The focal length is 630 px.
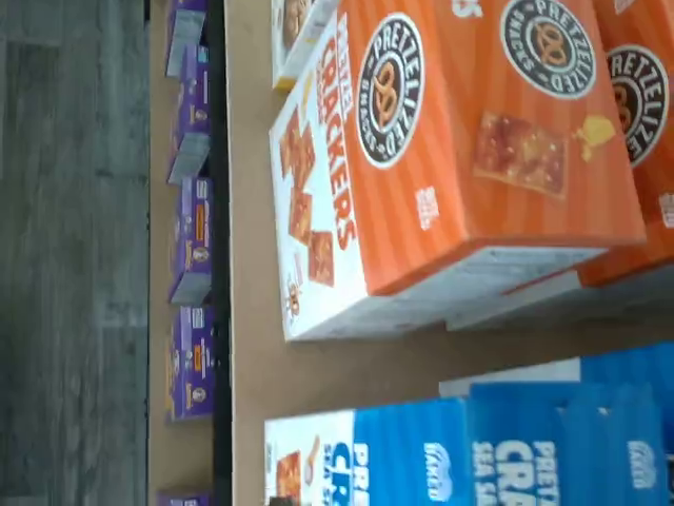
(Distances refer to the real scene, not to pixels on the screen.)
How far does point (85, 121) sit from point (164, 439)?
22.25 inches

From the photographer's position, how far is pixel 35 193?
105.0 centimetres

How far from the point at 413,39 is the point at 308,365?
0.706 feet

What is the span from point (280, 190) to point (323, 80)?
0.09 meters

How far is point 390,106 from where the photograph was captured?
23.9 cm

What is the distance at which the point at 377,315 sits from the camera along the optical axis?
1.006ft

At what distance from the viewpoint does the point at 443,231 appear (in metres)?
0.20

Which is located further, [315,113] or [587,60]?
[315,113]

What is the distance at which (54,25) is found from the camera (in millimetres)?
1144

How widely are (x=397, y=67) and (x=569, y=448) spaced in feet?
0.47

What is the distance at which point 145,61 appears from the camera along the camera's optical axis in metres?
1.19

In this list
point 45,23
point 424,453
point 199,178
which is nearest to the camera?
point 424,453

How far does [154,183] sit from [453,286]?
2.947 feet

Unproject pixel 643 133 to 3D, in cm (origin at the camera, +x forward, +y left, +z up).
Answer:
(27.1, -12.6, 5.5)

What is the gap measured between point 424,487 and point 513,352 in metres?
0.26

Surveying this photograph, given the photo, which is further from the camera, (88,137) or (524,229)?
(88,137)

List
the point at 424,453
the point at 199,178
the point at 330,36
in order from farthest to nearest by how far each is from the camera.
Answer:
1. the point at 199,178
2. the point at 330,36
3. the point at 424,453

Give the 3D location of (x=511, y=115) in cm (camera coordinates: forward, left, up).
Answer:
(20.8, -5.4, 4.9)

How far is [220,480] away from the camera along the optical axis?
391 mm

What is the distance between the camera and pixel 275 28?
42.4 cm

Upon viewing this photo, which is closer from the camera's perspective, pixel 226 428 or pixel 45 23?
pixel 226 428

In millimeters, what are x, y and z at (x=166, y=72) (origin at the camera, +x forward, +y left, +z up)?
(1094, 307, 329)

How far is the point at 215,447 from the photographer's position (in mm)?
405
